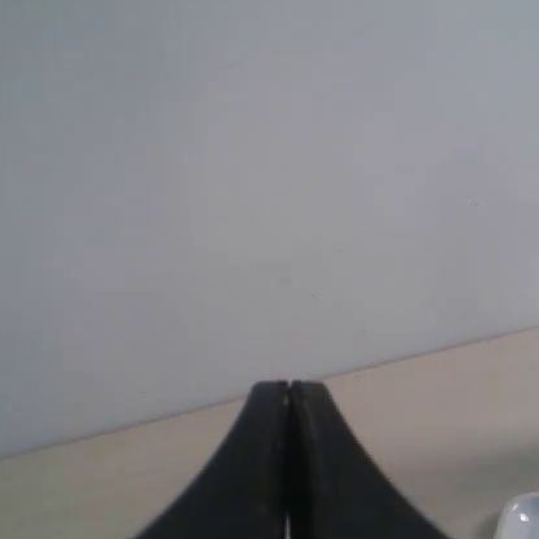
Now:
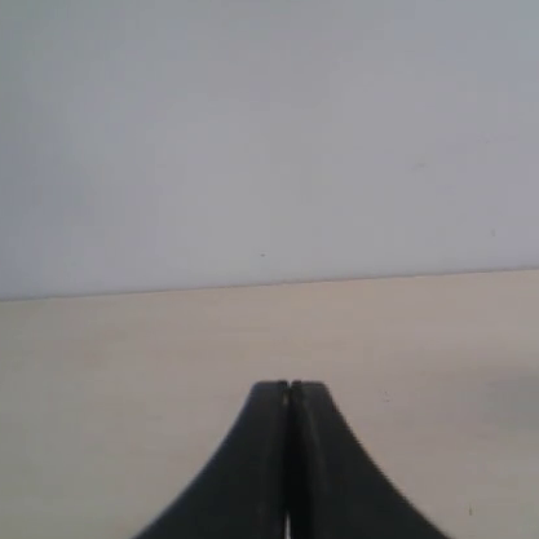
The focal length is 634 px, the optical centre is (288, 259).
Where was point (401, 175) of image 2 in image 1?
[268, 291]
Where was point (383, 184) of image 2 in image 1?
[253, 302]
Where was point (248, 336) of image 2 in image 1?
[137, 480]
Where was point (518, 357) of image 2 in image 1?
[401, 451]
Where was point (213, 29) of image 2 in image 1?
[66, 182]
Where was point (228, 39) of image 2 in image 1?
[81, 189]
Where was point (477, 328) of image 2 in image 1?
[361, 429]
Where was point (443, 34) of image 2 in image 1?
[283, 163]
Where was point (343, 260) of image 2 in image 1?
[227, 381]
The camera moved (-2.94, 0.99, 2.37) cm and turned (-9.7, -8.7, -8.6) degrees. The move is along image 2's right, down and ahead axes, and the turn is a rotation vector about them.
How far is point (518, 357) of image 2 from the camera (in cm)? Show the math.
In image 1: (401, 451)
Lens distortion: small
With the camera's turn undone = (401, 451) rotated by (9.7, 8.7, 8.6) degrees = (475, 365)
Disparity in x = 475 - 518 = -43 px
Pixels from centre = 475 - 288 = 187 px
Depth = (focal length * move right - pixels from centre * move ahead) / disparity = (634 * (-2.94) - 187 * 2.37) / (-43) = (-1863.96 - 443.19) / (-43) = -2307.15 / (-43) = 53.7 cm
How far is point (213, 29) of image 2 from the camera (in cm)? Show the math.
In image 1: (66, 182)
Lens distortion: small
With the camera's turn undone = (66, 182) rotated by (9.7, 8.7, 8.6) degrees = (185, 50)
Disparity in x = 185 - 213 = -28 px
Pixels from centre = 185 - 288 = -103 px
Depth = (focal length * move right - pixels from centre * move ahead) / disparity = (634 * (-2.94) - (-103) * 2.37) / (-28) = (-1863.96 - (-244.11)) / (-28) = -1619.85 / (-28) = 57.9 cm
